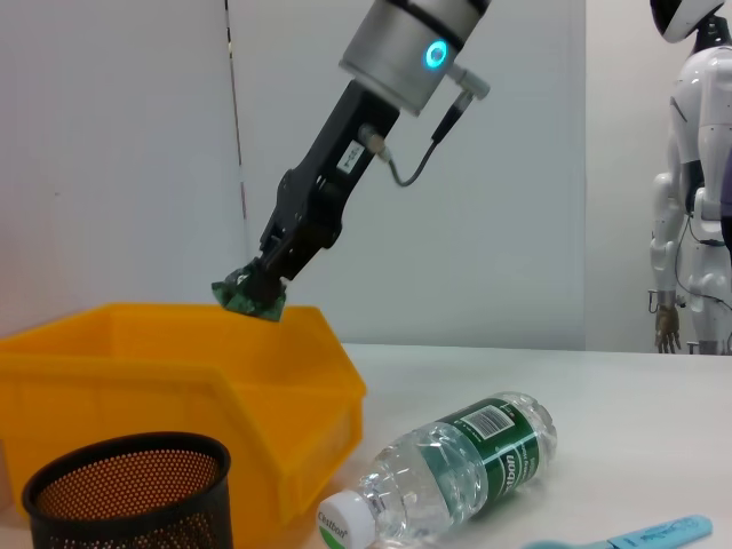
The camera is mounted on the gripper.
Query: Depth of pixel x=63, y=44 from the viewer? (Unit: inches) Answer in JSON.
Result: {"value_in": 21.5}
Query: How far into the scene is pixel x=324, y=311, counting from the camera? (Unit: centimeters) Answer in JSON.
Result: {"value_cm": 86.7}
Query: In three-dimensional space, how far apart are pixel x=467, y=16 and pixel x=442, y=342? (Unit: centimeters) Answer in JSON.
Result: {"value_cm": 48.0}
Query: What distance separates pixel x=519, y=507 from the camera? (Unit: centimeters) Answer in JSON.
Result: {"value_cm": 45.2}
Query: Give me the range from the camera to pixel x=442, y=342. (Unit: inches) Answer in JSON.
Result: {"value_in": 33.0}
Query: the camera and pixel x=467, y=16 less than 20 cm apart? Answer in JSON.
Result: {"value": false}
